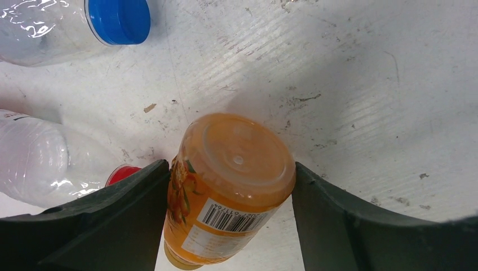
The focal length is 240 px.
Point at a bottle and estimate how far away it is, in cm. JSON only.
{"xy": [233, 180], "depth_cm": 10.8}
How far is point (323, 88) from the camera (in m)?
0.141
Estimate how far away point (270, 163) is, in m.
0.123
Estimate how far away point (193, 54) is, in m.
0.155
